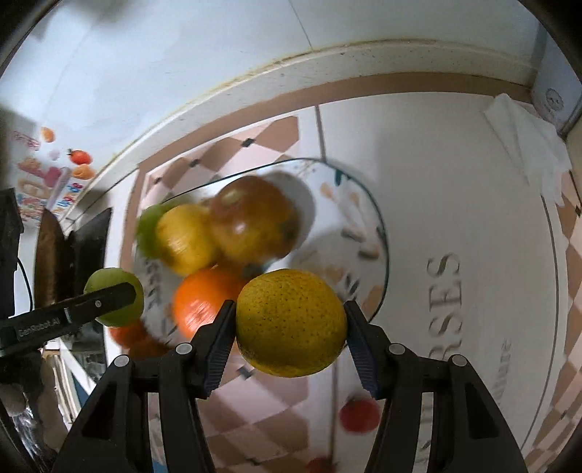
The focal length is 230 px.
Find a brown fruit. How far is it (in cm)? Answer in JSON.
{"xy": [253, 221], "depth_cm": 13.3}
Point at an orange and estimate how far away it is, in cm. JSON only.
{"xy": [199, 299], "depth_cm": 14.2}
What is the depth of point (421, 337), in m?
0.13
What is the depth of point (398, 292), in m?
0.15
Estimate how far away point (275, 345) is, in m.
0.09
